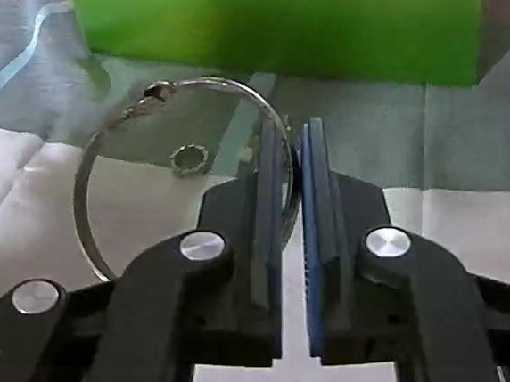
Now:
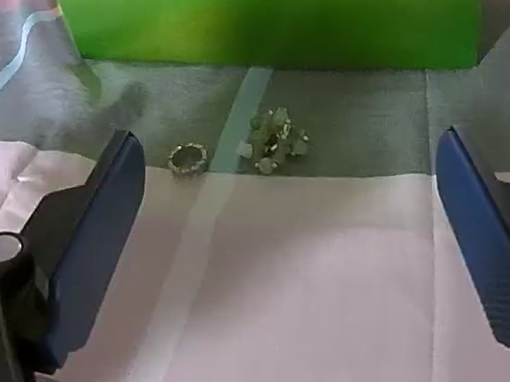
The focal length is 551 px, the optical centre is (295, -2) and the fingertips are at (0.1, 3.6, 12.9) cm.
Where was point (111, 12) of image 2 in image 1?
[122, 8]
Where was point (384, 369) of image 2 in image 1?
[361, 375]
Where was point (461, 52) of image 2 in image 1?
[462, 69]
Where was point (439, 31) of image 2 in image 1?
[441, 47]
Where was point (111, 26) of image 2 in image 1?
[121, 22]
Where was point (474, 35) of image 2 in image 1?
[475, 53]
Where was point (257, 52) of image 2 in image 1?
[262, 57]
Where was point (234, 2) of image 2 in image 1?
[242, 6]
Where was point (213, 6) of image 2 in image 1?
[222, 10]
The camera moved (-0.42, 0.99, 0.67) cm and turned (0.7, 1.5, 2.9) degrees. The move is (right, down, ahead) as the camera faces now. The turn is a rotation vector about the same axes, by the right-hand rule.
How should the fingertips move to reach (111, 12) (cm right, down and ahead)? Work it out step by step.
In image 1: (122, 8)
Lens distortion: too large to triangulate
Depth ≈ 34.7 cm
Right of the camera ≈ -12.1 cm
Down from the camera ≈ 0.9 cm
From the fingertips = (right, down, depth) − fingertips = (-12.1, 0.9, 34.7) − (0.1, 3.6, 12.9) = (-12.2, -2.7, 21.8) cm
Between the fingers? no
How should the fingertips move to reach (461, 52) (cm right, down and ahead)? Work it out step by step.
In image 1: (462, 69)
Lens distortion: too large to triangulate
Depth ≈ 30.5 cm
Right of the camera ≈ 9.5 cm
Down from the camera ≈ 3.1 cm
From the fingertips = (right, down, depth) − fingertips = (9.5, 3.1, 30.5) − (0.1, 3.6, 12.9) = (9.4, -0.5, 17.6) cm
Between the fingers? no
